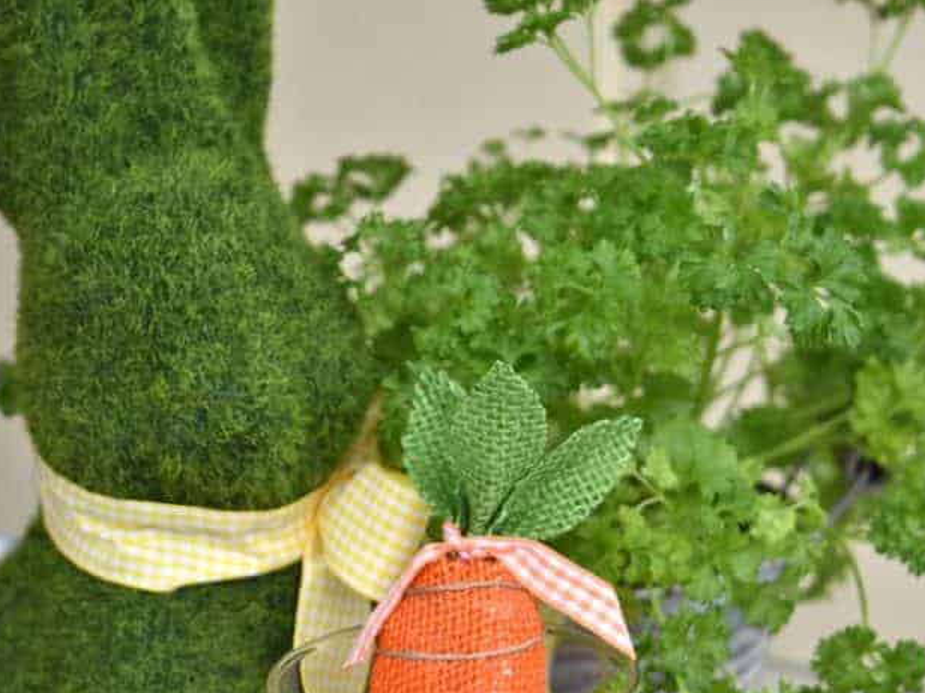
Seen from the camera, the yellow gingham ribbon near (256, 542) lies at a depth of 26 in.
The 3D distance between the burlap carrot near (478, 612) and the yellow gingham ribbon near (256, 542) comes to 3 in.
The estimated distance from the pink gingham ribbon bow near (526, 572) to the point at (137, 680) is 4 in.
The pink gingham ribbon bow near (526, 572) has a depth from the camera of 24 in.
